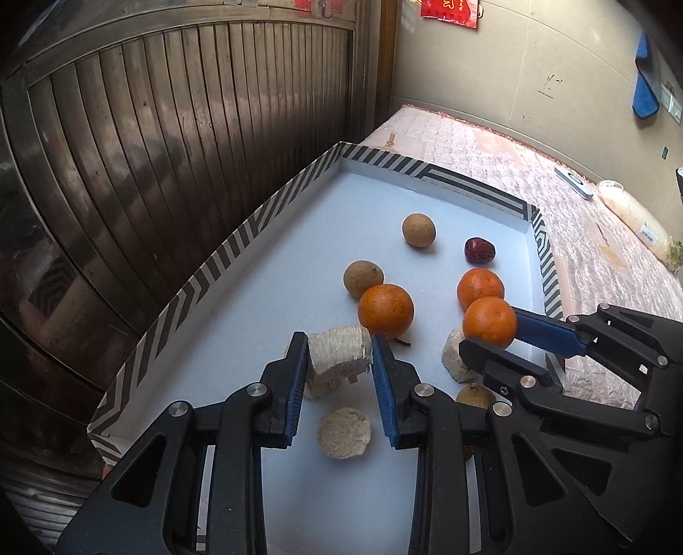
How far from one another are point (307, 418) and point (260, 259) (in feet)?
0.39

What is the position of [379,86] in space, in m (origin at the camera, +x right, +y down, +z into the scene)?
(0.114, -0.531, 0.577)

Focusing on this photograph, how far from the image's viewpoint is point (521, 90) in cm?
46.5

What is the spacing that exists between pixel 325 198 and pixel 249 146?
153 mm

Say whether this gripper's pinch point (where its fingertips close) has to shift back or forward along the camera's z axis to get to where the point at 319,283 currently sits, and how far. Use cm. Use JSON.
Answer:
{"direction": "forward", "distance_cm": 5.0}

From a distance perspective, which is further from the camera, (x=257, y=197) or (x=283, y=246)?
(x=257, y=197)

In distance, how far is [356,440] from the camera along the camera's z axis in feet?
0.35

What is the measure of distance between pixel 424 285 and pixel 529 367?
10.4 cm

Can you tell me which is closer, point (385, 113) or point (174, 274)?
point (174, 274)

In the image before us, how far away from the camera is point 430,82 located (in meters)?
0.58

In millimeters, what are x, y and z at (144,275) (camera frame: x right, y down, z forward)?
(-190, -4, 207)

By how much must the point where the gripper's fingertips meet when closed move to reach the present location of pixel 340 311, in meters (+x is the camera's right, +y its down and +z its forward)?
(0.002, -0.014, 0.036)

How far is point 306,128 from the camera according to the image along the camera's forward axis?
41.3 cm

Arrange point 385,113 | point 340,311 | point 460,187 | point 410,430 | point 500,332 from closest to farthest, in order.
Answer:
point 410,430
point 500,332
point 340,311
point 460,187
point 385,113

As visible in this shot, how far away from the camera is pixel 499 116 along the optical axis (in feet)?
1.84

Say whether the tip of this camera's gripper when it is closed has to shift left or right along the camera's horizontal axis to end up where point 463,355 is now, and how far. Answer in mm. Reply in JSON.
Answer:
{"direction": "right", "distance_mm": 66}

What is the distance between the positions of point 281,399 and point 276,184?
380 mm

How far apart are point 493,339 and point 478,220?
0.528 feet

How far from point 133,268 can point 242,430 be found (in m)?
0.22

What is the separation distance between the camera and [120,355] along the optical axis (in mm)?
184

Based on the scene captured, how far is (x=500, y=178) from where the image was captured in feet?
1.02

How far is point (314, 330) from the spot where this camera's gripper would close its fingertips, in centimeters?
3.1

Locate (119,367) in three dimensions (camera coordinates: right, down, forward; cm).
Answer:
(-21.9, 8.9, 18.4)

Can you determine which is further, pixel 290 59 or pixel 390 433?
pixel 290 59

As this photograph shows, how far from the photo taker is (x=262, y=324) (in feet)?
0.52

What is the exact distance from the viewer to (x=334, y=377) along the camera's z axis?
0.373 ft

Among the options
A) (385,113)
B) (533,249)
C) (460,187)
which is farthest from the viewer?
(385,113)
